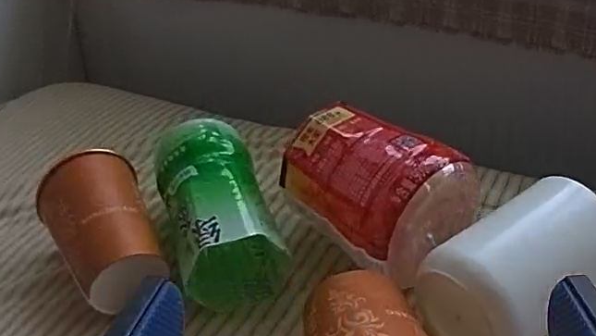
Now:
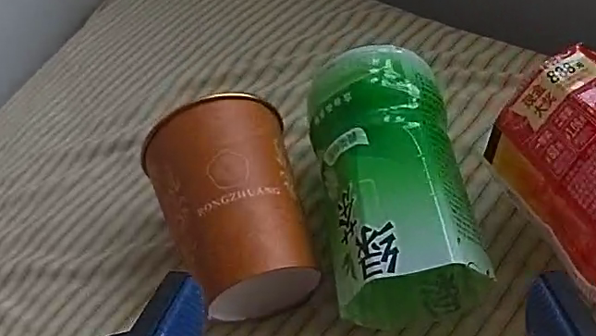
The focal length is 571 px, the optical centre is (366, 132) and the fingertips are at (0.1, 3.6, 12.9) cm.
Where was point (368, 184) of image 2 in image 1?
[199, 197]
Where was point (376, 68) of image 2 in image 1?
[202, 130]
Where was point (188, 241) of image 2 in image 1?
[76, 242]
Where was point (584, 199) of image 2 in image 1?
[342, 188]
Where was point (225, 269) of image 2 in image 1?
[101, 257]
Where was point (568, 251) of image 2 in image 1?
[339, 228]
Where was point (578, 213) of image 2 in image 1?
[342, 199]
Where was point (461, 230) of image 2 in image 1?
[263, 220]
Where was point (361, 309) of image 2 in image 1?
[201, 292]
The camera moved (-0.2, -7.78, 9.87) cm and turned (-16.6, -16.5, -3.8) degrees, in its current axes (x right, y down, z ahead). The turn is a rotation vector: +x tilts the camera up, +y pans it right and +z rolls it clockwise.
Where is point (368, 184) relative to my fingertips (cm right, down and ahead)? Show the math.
Match in image 1: (199, 197)
Lens distortion: small
Without the rotation = (199, 197) rotated by (16.6, 16.5, 3.8) degrees = (370, 24)
Parallax in y = 24 − 184 = -160 px
Pixels from centre = 24 − 132 = -108 px
Depth = (focal length × move down − pixels from centre × move ahead) ÷ parallax = (571 × (-7.78) − (-108) × 9.87) ÷ (-160) = (-4442.38 − (-1065.96)) ÷ (-160) = -3376.42 ÷ (-160) = 21.1 cm
Right of the camera = (x − centre x) × depth ÷ focal length = (368 − 366) × 21.1 ÷ 571 = 0.1 cm
Down from the camera = (y − centre y) × depth ÷ focal length = (184 − 132) × 21.1 ÷ 571 = 1.9 cm
From the fingertips = (right, down, depth) − fingertips = (0.1, 1.9, 21.1) − (0.1, 3.6, 12.9) = (0.0, -1.7, 8.2) cm
Between the fingers? no
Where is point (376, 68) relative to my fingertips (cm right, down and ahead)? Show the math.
Match in image 1: (202, 130)
Lens distortion: small
Without the rotation = (202, 130) rotated by (16.6, 16.5, 3.8) degrees = (374, -44)
Parallax in y = -44 − 68 = -112 px
Pixels from centre = -44 − 132 = -176 px
Depth = (focal length × move down − pixels from centre × move ahead) ÷ parallax = (571 × (-7.78) − (-176) × 9.87) ÷ (-112) = (-4442.38 − (-1737.12)) ÷ (-112) = -2705.26 ÷ (-112) = 24.2 cm
Right of the camera = (x − centre x) × depth ÷ focal length = (376 − 366) × 24.2 ÷ 571 = 0.4 cm
Down from the camera = (y − centre y) × depth ÷ focal length = (68 − 132) × 24.2 ÷ 571 = -2.7 cm
From the fingertips = (right, down, depth) − fingertips = (0.4, -2.7, 24.2) − (0.1, 3.6, 12.9) = (0.3, -6.3, 11.3) cm
Between the fingers? no
